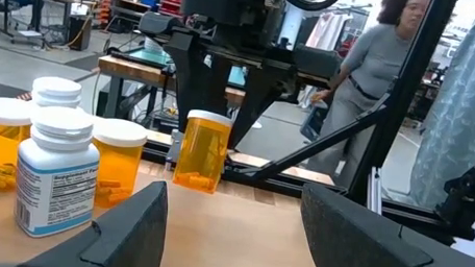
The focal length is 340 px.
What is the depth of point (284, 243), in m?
0.305
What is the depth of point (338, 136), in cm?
65.9
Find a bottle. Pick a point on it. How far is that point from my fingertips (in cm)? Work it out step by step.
Where the fingertips would meet: at (241, 199), depth ~ 11.0 cm
Bottle: at (58, 154), depth ~ 22.2 cm
Ahead = object depth - fingertip depth = 22.2 - 11.0 = 11.2 cm
Right of the fingertips ~ -11.0 cm
Down from the fingertips ~ -0.9 cm
Straight-line distance = sqrt(ahead**2 + right**2 + down**2) = sqrt(11.2**2 + (-11.0)**2 + (-0.9)**2) = 15.7 cm
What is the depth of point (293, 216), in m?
0.355
